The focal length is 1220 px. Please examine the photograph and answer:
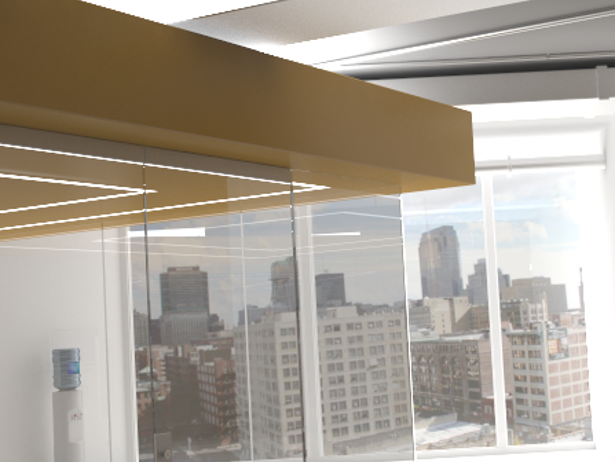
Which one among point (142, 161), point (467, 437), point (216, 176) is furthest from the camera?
point (467, 437)

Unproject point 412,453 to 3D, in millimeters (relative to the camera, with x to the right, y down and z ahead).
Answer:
(953, 2025, 11049)

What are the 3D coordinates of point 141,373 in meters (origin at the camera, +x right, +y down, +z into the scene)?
(-1.10, 0.95, 8.27)

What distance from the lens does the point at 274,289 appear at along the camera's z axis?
958 centimetres

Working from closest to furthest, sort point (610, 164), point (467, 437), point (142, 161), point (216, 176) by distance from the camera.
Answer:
point (142, 161) → point (216, 176) → point (610, 164) → point (467, 437)

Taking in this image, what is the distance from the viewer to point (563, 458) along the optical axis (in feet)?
56.4

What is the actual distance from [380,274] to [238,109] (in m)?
2.84

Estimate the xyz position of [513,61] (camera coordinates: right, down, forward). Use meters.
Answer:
(1.98, -1.63, 11.63)

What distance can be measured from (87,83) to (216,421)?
2.76 meters

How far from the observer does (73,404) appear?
7.75 metres

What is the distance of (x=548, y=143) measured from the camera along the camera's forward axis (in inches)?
676

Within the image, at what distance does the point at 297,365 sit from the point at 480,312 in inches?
363

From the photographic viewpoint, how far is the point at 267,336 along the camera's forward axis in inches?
372

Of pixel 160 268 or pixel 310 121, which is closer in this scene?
pixel 160 268

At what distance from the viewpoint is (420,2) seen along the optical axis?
7845 millimetres

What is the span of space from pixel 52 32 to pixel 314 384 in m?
3.89

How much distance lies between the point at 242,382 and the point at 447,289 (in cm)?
982

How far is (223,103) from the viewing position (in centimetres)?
844

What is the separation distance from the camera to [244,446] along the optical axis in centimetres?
909

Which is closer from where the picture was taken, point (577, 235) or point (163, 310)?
point (163, 310)

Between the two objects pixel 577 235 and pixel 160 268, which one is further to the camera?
pixel 577 235

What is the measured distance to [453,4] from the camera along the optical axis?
7925mm

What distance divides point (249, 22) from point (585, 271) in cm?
1123
